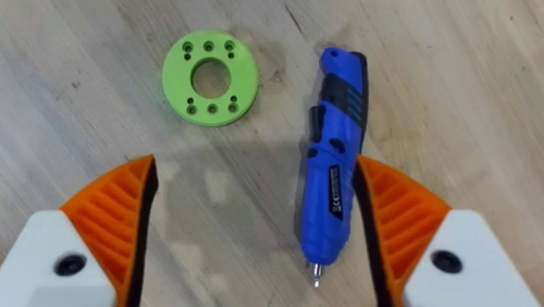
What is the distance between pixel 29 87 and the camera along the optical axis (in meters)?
0.346

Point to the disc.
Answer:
(210, 77)

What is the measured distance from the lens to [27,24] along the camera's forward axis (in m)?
0.344

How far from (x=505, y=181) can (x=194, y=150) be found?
0.313 meters

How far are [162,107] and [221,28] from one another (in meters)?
0.091

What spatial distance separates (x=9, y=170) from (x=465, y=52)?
44.5cm

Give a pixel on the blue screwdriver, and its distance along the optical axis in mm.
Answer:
[333, 168], 340 mm

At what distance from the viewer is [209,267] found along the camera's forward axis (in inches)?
14.80

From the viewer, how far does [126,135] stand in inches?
14.17

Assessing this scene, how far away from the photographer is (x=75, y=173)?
0.355m

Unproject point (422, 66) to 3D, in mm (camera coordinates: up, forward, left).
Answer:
(84, 398, -146)

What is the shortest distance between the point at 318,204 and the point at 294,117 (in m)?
0.090

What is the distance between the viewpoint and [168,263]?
14.57 inches

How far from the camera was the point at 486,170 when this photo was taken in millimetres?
412

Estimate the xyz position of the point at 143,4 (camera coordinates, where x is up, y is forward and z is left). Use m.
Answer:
(0.135, 0.358, 0.117)

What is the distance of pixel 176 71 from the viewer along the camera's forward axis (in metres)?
0.345
